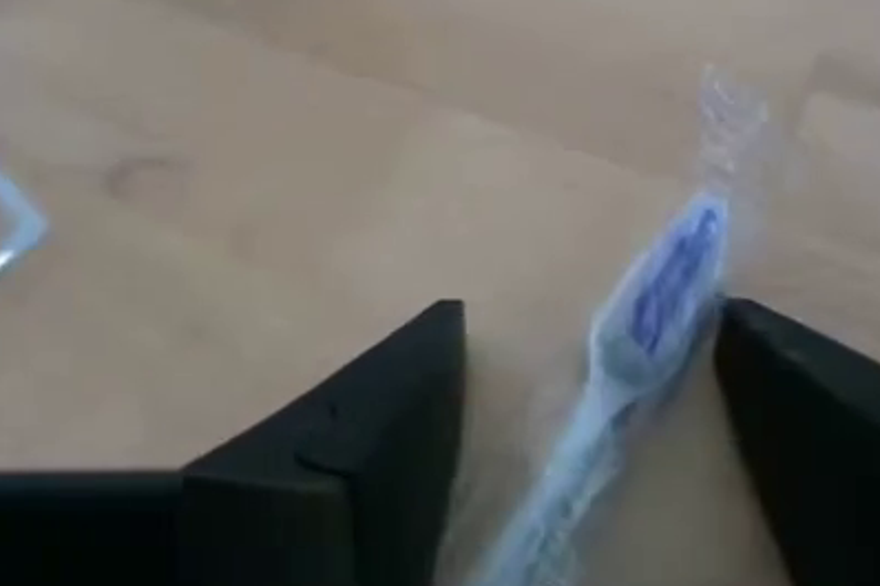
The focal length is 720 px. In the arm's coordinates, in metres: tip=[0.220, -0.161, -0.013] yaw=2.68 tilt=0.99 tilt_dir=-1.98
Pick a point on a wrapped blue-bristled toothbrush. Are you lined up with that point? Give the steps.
Wrapped blue-bristled toothbrush: pixel (664, 301)
Going straight down, the gripper lands at: (592, 329)
Offset right in the image: about 0.011 m
Offset up in the image: about 0.004 m
Image right, in the arm's axes = (cos(yaw), sin(yaw)) = (cos(2.68), sin(2.68)) = (-0.895, 0.445)
Image up, in the arm's axes = (-sin(yaw), cos(yaw)) = (-0.445, -0.895)
Move = offset right * image right + offset up * image up = 0.011 * (-0.895, 0.445) + 0.004 * (-0.445, -0.895) = (-0.012, 0.001) m
New position = tip + move = (0.220, -0.161) + (-0.012, 0.001) = (0.208, -0.160) m
Length of the move = sqrt((-0.012)^2 + 0.001^2) = 0.012 m
Lined up (within 0.02 m)? 0.012 < 0.02, so yes
